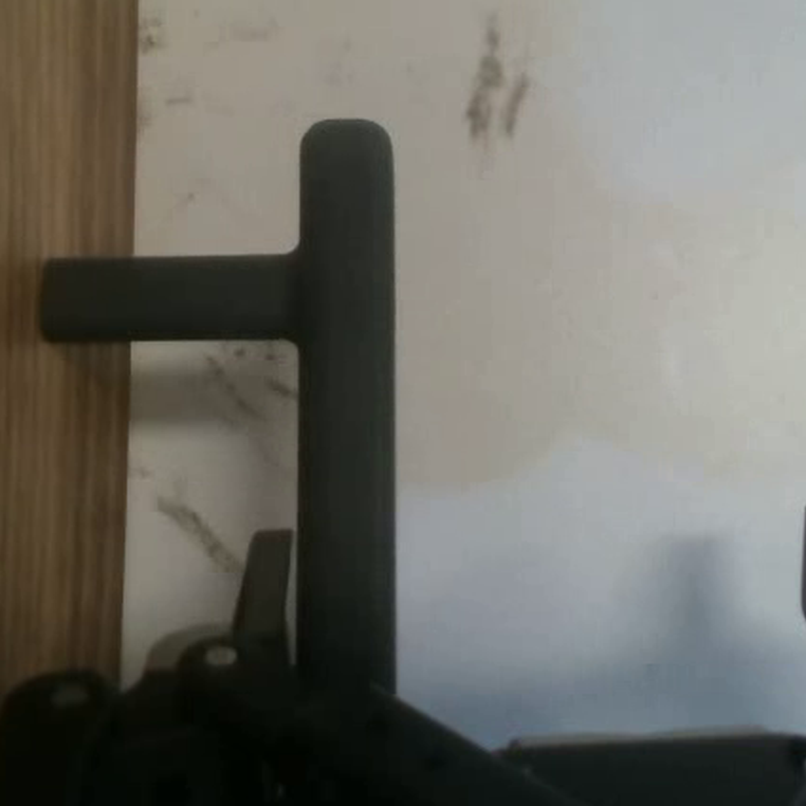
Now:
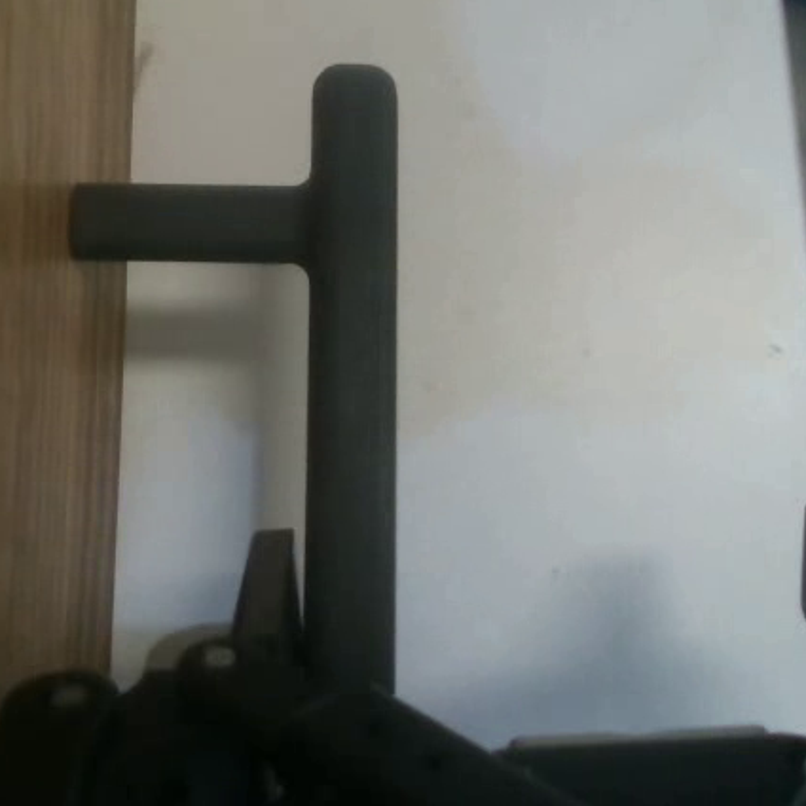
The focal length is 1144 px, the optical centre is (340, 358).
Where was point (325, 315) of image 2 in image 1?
moved
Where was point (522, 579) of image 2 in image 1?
out of view
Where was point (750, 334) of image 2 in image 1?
out of view
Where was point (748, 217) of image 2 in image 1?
out of view
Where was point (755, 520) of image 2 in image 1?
out of view
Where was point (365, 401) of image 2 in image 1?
moved
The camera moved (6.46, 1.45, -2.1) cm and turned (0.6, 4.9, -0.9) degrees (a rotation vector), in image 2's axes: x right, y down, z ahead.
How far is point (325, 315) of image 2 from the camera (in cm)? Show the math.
Match in image 1: it moved, so can't triangulate
Estimated depth ≈ 16.0 cm
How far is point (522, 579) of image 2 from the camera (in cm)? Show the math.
Match in image 1: out of view, so can't triangulate
Estimated depth ≈ 25.3 cm
